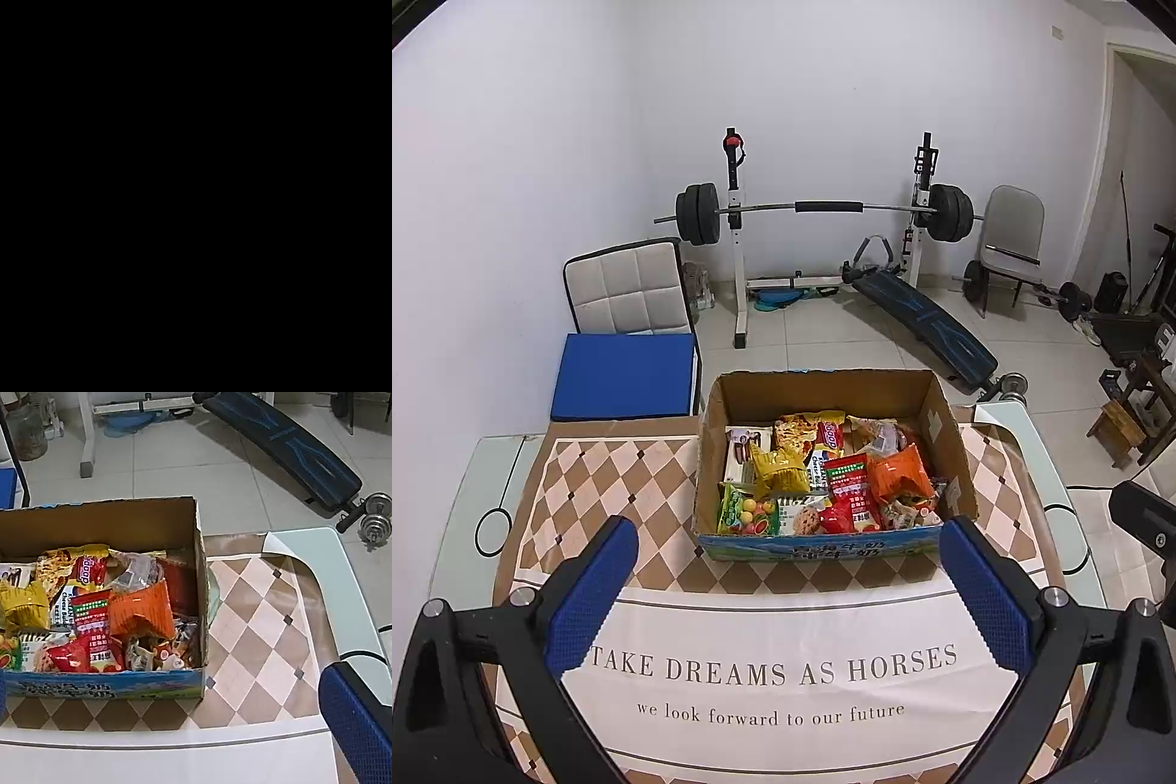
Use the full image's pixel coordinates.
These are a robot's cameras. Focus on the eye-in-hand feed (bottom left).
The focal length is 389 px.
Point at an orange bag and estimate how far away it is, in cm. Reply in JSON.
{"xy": [142, 612], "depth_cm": 45.0}
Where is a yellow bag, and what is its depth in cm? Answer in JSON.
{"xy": [22, 603], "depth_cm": 47.1}
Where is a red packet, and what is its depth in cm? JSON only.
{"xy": [79, 653], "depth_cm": 45.3}
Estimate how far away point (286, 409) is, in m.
2.231
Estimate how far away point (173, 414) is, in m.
2.256
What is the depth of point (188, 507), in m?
0.531
